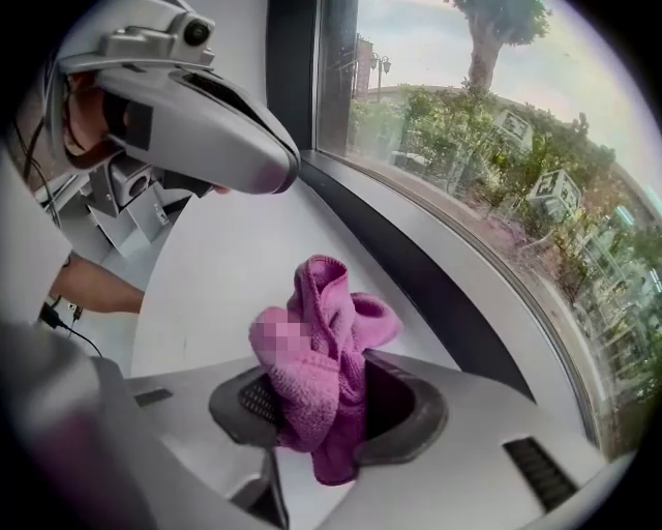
<question>The cloth at [317, 352] vs the surface at [348, 246]: is the first one nearer the camera? (Y/N)</question>
<answer>Y.</answer>
<question>The surface at [287, 404] vs the surface at [463, 169]: is the first one nearer the camera? (Y/N)</question>
<answer>Y.</answer>
<question>The surface at [292, 257] vs the surface at [310, 124]: is the first one nearer the camera? (Y/N)</question>
<answer>Y.</answer>
<question>The surface at [426, 327] vs the surface at [449, 314]: is the first one nearer the camera? (Y/N)</question>
<answer>N.</answer>
<question>If I drew a straight line from the surface at [463, 169] to the cloth at [317, 352], how long would it be? A rough figure will do. Spell it out.</question>
<answer>Twenty-two centimetres.</answer>
<question>What's the spatial distance between the surface at [449, 314] and the surface at [287, 404]? A rough figure will do. Spell it out.</question>
<answer>Twelve centimetres.</answer>
